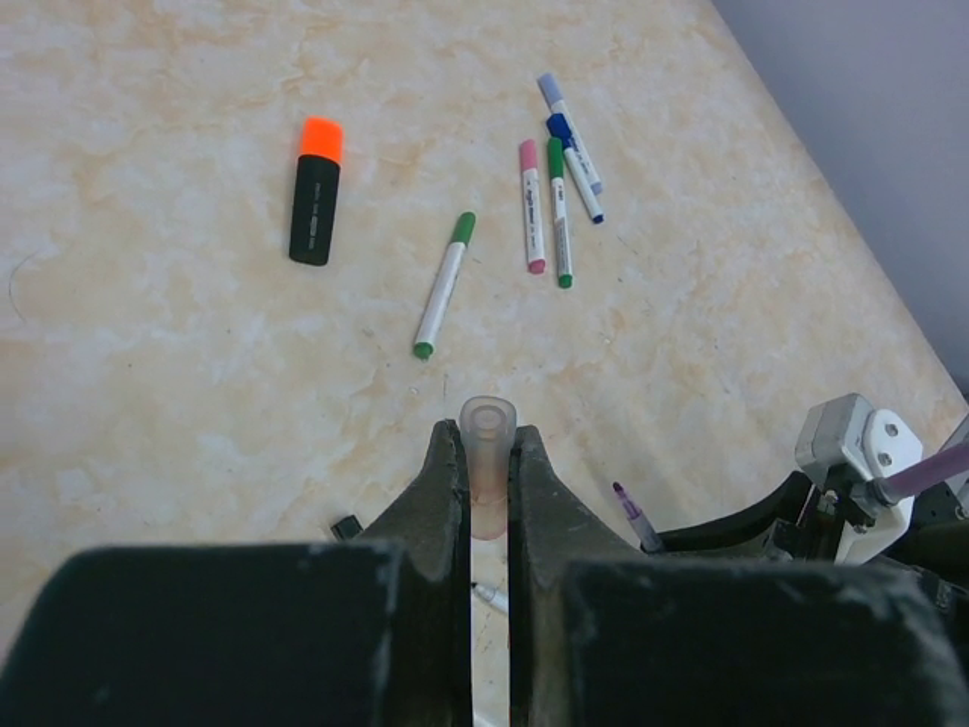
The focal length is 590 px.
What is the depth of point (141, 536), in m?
0.289
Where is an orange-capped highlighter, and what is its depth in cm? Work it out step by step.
Location: (321, 150)
Edges: (296, 189), (336, 193)
Apparent size = √((336 - 296)² + (193 - 189)²) = 40 px
Physical size ≈ 2.5 cm
Depth = focal length × physical size / apparent size = 590 × 2.5 / 40 = 36.9 cm
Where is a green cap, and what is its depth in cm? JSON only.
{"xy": [556, 170], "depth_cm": 49.8}
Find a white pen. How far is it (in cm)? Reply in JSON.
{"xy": [547, 82], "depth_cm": 53.6}
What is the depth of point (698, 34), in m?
0.700
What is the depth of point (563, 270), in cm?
46.1
